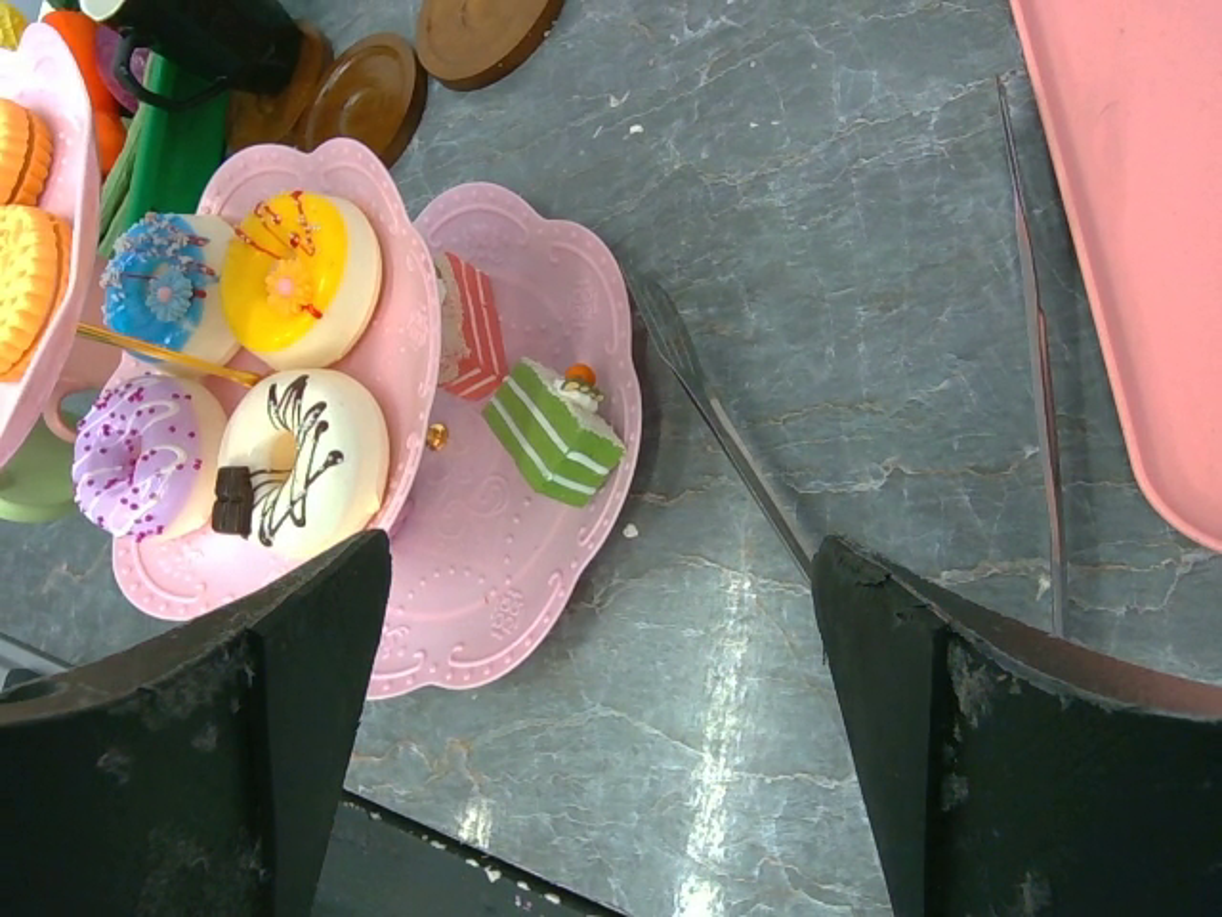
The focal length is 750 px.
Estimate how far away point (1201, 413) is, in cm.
23.3
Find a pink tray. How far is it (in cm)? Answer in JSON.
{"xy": [1127, 75], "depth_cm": 26.3}
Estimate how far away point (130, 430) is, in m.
0.298
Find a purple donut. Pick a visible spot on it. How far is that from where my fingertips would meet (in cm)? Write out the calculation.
Where the fingertips would meet: at (597, 549), depth ≈ 14.9 cm
Purple donut: at (149, 430), depth ≈ 28.7 cm
Forward = object depth - fingertip depth = 28.7 - 14.9 = 13.8 cm
Right of the fingertips ≈ -17.5 cm
Down from the fingertips ≈ -2.9 cm
Straight-line distance = sqrt(forward^2 + right^2 + down^2) = sqrt(13.8^2 + (-17.5)^2 + (-2.9)^2) = 22.5 cm
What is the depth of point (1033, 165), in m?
0.276
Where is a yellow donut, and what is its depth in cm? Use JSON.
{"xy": [302, 258], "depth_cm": 26.2}
